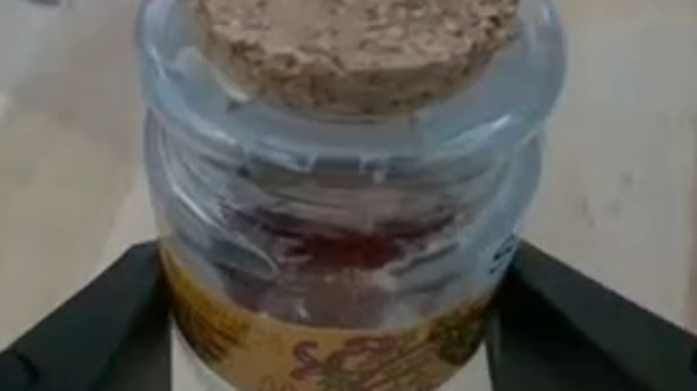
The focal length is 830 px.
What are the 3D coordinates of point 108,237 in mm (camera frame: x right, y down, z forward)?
(-64, 11, 213)

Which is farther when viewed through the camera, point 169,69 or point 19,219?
point 19,219

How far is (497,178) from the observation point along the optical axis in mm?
71

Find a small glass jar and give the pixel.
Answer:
(352, 156)

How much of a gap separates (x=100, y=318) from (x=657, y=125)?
0.601ft

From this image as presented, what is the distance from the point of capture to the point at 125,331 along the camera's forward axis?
7.8cm

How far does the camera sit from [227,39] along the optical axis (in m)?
0.062

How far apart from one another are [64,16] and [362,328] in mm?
206

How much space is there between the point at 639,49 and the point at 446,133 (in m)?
0.192

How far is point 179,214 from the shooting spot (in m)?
0.075

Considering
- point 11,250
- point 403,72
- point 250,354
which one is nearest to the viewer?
point 403,72

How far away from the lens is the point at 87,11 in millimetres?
250

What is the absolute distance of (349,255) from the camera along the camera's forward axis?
0.071 metres

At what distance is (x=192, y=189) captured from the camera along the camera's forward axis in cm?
7.1

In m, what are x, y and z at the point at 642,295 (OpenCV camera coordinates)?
(0.068, 0.023, 0.205)

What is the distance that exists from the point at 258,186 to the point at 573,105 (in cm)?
18.0

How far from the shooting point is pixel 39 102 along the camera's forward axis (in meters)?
0.234

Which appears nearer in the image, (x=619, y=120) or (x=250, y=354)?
(x=250, y=354)
